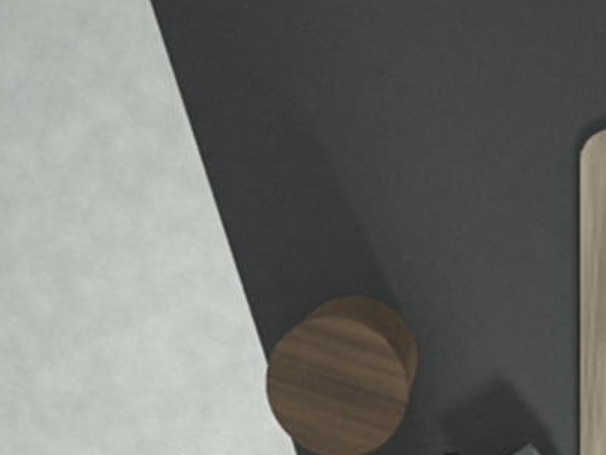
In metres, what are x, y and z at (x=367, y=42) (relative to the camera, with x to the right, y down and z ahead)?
(0.025, -0.070, 0.241)

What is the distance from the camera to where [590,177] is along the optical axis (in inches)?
8.68

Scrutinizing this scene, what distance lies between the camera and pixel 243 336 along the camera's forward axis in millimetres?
1041

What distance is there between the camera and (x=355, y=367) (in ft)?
0.672

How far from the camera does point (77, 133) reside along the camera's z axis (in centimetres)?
109.5

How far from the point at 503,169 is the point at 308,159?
0.075 m

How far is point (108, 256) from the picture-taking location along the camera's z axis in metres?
1.096

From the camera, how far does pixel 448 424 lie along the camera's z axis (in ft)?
0.791

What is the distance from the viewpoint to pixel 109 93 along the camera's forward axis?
3.523ft

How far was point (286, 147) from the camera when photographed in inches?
9.89

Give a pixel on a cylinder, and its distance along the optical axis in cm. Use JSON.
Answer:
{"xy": [343, 377], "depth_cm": 20.6}

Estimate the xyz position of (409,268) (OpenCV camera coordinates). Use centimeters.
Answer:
(4.2, 1.6, 24.2)

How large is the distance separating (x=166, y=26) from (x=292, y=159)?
0.076 metres
